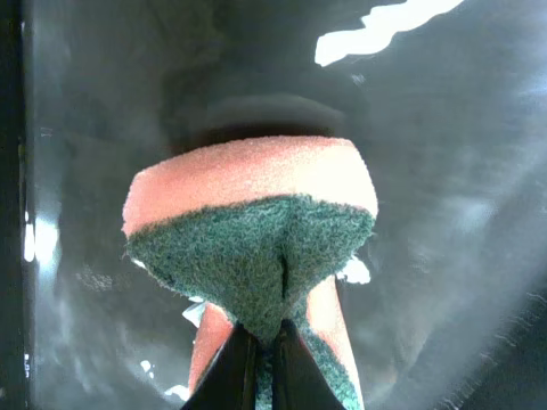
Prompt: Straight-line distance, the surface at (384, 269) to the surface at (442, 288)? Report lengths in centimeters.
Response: 2.3 cm.

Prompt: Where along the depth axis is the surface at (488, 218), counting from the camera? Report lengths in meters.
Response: 0.116 m.

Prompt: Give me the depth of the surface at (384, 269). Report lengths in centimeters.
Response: 12.5 cm.

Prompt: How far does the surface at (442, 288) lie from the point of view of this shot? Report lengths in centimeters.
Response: 12.9 cm.

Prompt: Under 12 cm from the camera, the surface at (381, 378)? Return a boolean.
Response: False

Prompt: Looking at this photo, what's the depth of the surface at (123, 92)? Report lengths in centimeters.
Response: 9.7 cm.

